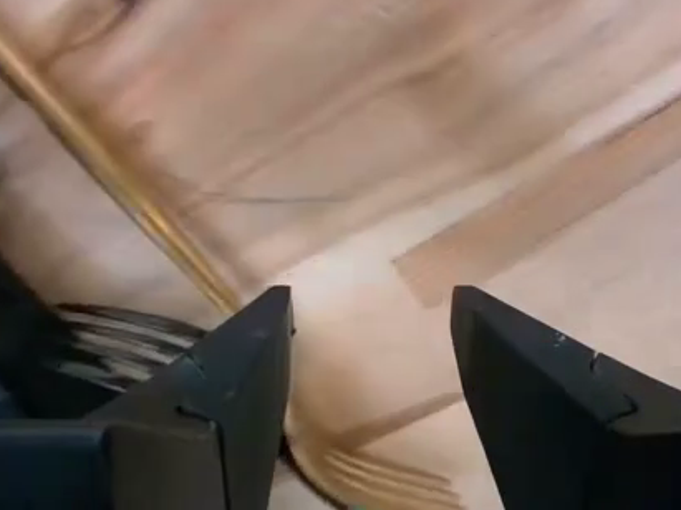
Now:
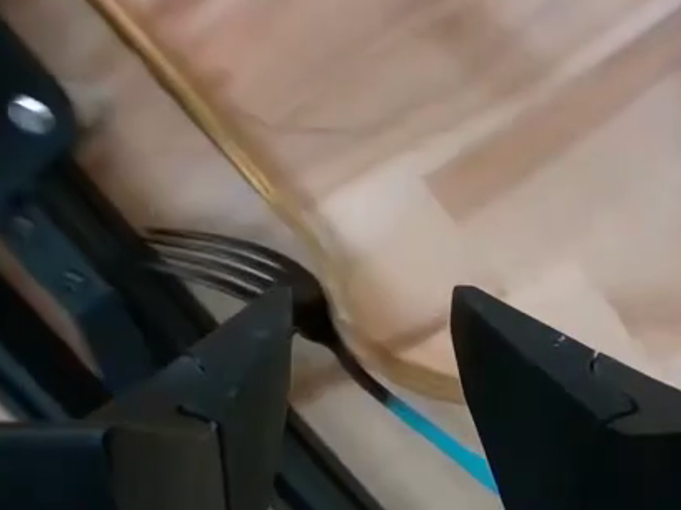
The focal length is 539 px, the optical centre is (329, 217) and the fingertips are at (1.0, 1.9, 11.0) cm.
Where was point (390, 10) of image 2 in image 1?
[354, 59]
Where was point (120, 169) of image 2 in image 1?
[23, 233]
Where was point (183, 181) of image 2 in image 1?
[97, 251]
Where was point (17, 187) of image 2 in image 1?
out of view
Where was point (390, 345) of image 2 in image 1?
[351, 438]
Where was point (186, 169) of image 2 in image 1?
[100, 238]
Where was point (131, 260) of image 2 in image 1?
[36, 355]
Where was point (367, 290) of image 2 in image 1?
[324, 381]
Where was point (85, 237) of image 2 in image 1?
out of view
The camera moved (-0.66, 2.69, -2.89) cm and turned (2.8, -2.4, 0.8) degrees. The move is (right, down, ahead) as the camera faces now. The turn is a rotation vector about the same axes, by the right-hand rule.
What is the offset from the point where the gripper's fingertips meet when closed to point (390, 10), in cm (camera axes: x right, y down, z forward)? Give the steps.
Same point in image 1: (354, 59)
Lens distortion: small
Without the rotation = (354, 59) rotated by (-2.8, 2.4, -0.8) degrees = (374, 86)
Shift in y = 86 − 10 = 76 px
Pixels from centre = 86 − 217 = -131 px
Depth = (focal length × move down − pixels from centre × move ahead) ÷ shift = (539 × 2.69 − (-131) × (-2.89)) ÷ 76 = (1449.91 − 378.59) ÷ 76 = 1071.32 ÷ 76 = 14.1 cm
Right of the camera = (x − centre x) × depth ÷ focal length = (390 − 329) × 14.1 ÷ 539 = 1.6 cm
Down from the camera = (y − centre y) × depth ÷ focal length = (10 − 217) × 14.1 ÷ 539 = -5.4 cm
From the fingertips = (right, down, depth) − fingertips = (1.6, -5.4, 14.1) − (1.0, 1.9, 11.0) = (0.6, -7.3, 3.1) cm
If I closed now, would that point be between the fingertips? no
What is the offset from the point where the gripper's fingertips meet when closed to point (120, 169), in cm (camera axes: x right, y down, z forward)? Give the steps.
Same point in image 1: (23, 233)
Lens distortion: small
Without the rotation = (23, 233) rotated by (-2.8, 2.4, -0.8) degrees = (52, 263)
Shift in y = 263 − 169 = 94 px
Pixels from centre = 263 − 217 = 46 px
Depth = (focal length × move down − pixels from centre × move ahead) ÷ shift = (539 × 2.69 − 46 × (-2.89)) ÷ 94 = (1449.91 − (-132.94)) ÷ 94 = 1582.85 ÷ 94 = 16.8 cm
Right of the camera = (x − centre x) × depth ÷ focal length = (120 − 329) × 16.8 ÷ 539 = -6.5 cm
Down from the camera = (y − centre y) × depth ÷ focal length = (169 − 217) × 16.8 ÷ 539 = -1.5 cm
From the fingertips = (right, down, depth) − fingertips = (-6.5, -1.5, 16.8) − (1.0, 1.9, 11.0) = (-7.5, -3.4, 5.8) cm
If I closed now, would that point be between the fingertips? no
